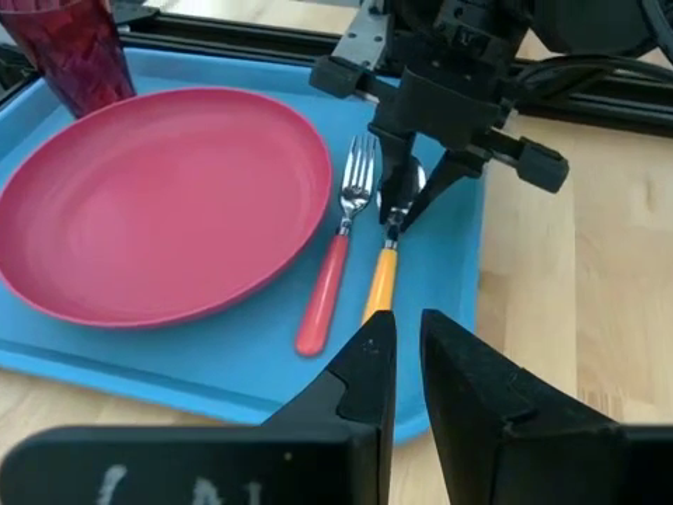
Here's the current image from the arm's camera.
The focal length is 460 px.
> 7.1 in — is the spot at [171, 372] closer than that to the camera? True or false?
false
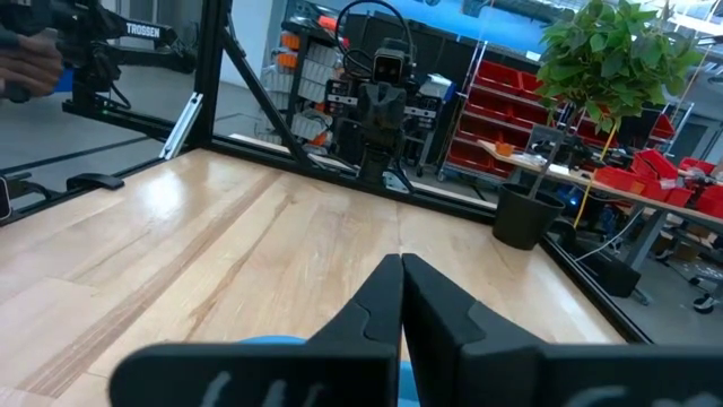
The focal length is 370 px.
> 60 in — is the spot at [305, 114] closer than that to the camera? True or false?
false
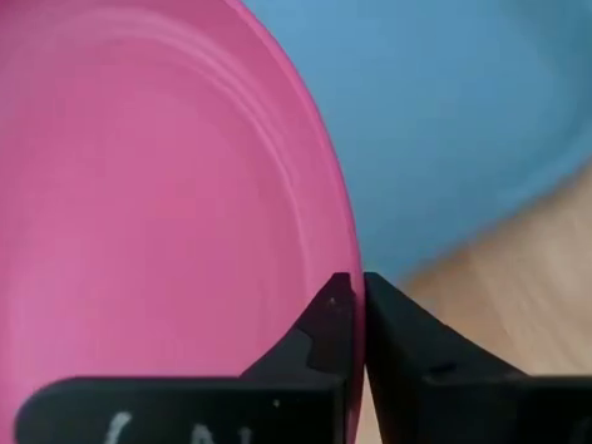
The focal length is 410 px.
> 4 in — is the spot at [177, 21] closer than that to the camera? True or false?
false
